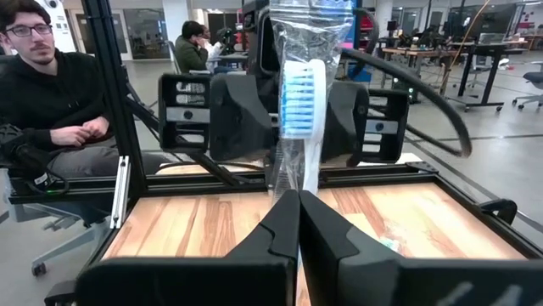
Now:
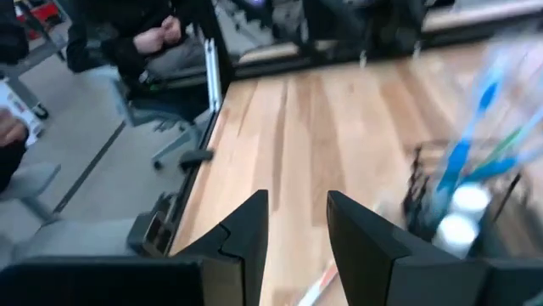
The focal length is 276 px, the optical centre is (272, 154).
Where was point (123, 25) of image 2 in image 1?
[41, 115]
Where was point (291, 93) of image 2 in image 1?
[200, 215]
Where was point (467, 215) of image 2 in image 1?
out of view
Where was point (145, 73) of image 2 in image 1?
[45, 174]
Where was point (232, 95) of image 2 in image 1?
[139, 212]
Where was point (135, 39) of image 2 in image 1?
[51, 131]
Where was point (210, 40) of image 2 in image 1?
[125, 157]
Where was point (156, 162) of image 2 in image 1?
[38, 266]
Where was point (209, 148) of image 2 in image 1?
hidden
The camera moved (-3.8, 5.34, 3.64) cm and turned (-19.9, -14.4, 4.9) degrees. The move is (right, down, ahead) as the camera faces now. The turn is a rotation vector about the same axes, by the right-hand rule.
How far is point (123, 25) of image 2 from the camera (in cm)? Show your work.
In image 1: (41, 115)
Lens distortion: small
Without the rotation = (41, 115) rotated by (19.9, 14.4, -4.9) degrees = (119, 40)
Shift in y = 40 − 25 = 15 px
Pixels from centre = 40 − 154 = -114 px
Depth = (focal length × move down − pixels from centre × move ahead) ÷ shift = (276 × 5.34 − (-114) × 3.64) ÷ 15 = (1473.84 − (-414.96)) ÷ 15 = 1888.8 ÷ 15 = 125.9 cm
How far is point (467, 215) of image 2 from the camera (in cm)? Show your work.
In image 1: out of view, so can't triangulate
Depth ≈ 21.0 cm
